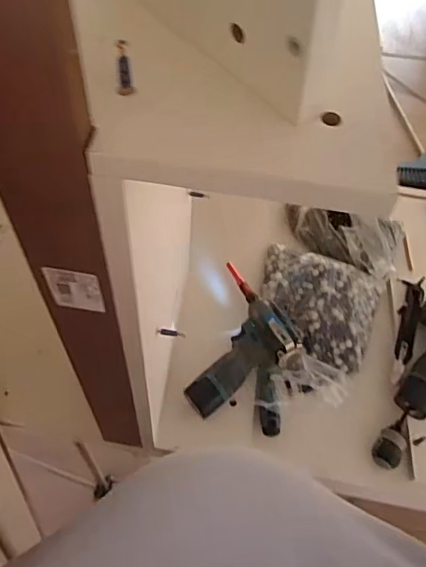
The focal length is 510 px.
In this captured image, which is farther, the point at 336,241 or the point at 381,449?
the point at 336,241

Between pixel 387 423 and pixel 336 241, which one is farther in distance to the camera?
pixel 336 241

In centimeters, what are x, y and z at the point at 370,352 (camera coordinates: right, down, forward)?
(25.9, 10.6, 89.3)

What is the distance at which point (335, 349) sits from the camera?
0.890 m

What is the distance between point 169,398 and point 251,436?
136 millimetres

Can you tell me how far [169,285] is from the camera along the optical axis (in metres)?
0.737

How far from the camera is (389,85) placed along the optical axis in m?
2.316

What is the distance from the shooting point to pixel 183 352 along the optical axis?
2.884ft

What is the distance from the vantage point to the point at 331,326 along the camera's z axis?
0.894 meters

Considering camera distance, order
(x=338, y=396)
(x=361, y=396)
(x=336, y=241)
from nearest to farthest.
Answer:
(x=338, y=396), (x=361, y=396), (x=336, y=241)

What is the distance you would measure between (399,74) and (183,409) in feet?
7.215

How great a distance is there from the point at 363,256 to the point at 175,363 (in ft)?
1.243

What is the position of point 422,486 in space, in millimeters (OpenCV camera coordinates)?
(304, 283, 829)

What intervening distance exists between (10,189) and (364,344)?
72.2 cm

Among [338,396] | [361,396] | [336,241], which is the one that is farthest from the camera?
[336,241]

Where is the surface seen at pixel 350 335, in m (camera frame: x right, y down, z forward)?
(0.227, 0.079, 0.891)

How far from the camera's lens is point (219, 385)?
820 millimetres

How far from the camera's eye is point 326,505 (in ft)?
1.549

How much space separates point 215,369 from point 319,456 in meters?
0.197

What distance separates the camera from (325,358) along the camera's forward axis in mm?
892

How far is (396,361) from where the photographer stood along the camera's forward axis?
901mm

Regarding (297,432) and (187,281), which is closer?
(297,432)

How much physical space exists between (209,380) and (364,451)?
10.05 inches
